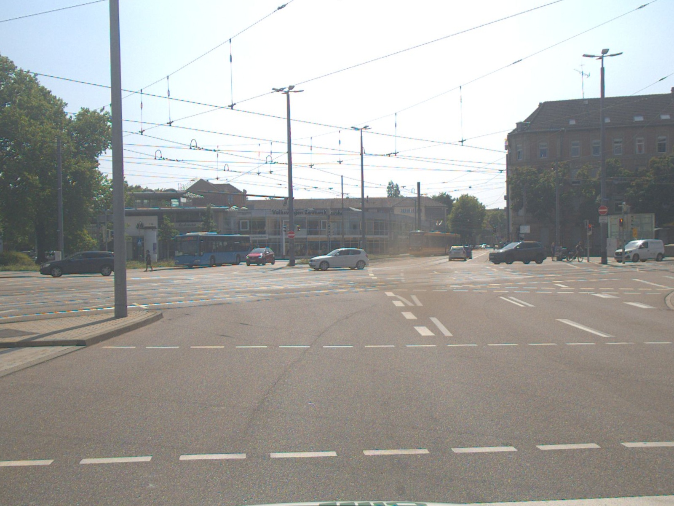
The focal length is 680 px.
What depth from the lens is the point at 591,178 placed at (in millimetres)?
79014

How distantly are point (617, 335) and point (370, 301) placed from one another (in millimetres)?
7969

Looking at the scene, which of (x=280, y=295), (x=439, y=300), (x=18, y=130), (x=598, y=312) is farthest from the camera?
(x=18, y=130)

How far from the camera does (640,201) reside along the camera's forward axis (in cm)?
7710

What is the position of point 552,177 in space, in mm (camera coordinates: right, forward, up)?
(25003, 78946, 8356)

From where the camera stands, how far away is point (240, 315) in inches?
622

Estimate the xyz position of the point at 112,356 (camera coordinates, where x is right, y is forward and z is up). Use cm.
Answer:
(-325, 986, -144)

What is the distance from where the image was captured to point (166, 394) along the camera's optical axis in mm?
7219

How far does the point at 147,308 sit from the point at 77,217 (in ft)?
193

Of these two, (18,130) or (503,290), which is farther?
(18,130)

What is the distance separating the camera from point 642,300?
65.8 ft

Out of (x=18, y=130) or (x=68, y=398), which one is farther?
(x=18, y=130)

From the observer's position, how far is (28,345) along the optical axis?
10.5m

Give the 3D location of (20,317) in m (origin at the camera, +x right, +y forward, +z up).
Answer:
(-7.27, 15.62, -1.40)

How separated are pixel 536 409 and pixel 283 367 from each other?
11.6 ft

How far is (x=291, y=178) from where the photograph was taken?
182 feet

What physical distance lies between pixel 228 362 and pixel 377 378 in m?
2.29

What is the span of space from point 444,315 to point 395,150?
16530 mm

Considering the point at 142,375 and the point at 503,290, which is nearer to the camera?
the point at 142,375

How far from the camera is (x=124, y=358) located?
9707 mm

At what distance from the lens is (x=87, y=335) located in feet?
36.3

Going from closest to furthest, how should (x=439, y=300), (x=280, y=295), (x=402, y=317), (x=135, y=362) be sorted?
(x=135, y=362), (x=402, y=317), (x=439, y=300), (x=280, y=295)

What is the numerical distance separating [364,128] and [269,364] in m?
69.3
